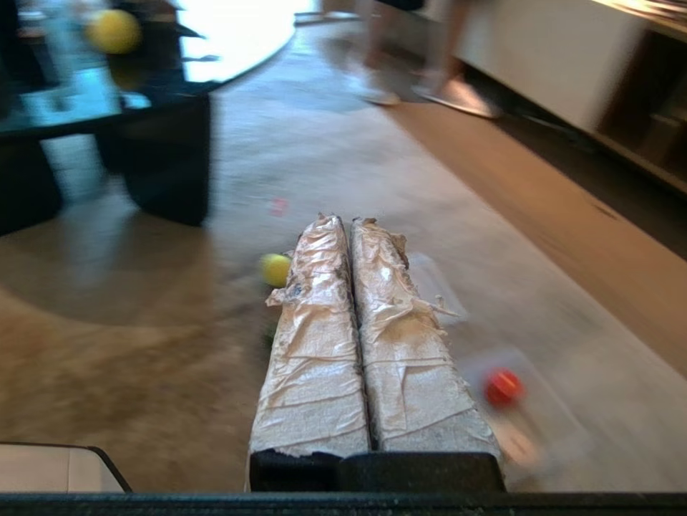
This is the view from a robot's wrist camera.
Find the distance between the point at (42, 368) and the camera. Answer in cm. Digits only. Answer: 79.0
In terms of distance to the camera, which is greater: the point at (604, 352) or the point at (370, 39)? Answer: point at (370, 39)
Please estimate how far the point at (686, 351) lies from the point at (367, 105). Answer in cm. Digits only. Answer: 115.7
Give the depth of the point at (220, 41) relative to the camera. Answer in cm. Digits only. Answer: 80.7
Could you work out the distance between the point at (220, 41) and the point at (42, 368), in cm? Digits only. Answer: 67.6
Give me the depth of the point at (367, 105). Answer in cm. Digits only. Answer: 163.8
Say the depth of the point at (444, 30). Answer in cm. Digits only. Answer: 161.6
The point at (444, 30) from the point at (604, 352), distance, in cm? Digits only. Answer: 119.3
